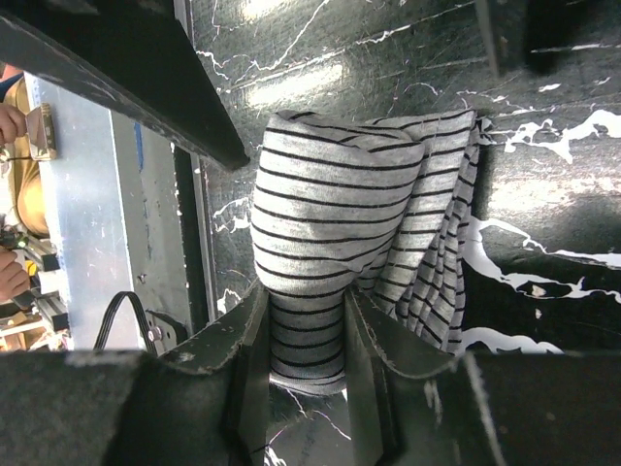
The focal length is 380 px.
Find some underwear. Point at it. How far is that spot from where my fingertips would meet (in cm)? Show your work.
Where the fingertips would meet: pixel (309, 286), depth ≈ 14.9 cm
Underwear: pixel (340, 205), depth ≈ 11.1 cm
Forward = object depth - fingertip depth = 11.1 - 14.9 = -3.8 cm
Right of the fingertips ≈ 0.9 cm
Down from the fingertips ≈ -2.9 cm
Straight-line distance = √(forward² + right² + down²) = √((-3.8)² + 0.9² + (-2.9)²) = 4.9 cm
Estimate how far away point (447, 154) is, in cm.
11.8
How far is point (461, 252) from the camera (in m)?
0.132
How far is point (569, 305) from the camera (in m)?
0.111
